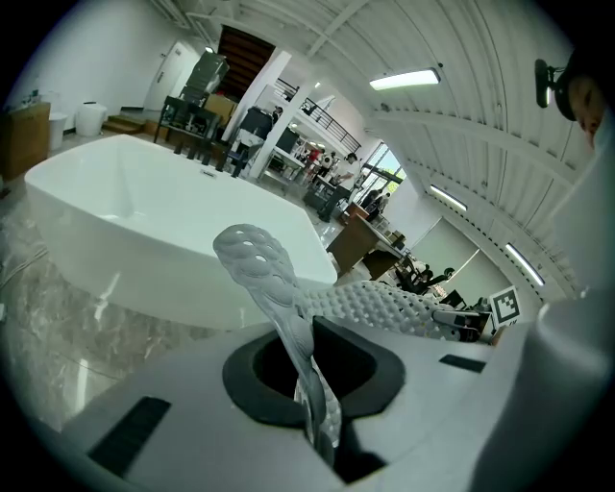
The camera sees the point at (436, 292) at a depth of 3.74 m.
The point at (327, 210) sits deeper in the scene than the point at (211, 230), by 2.93 m.
The vector from the point at (331, 124) to the point at (294, 206) has a length of 7.83 m.
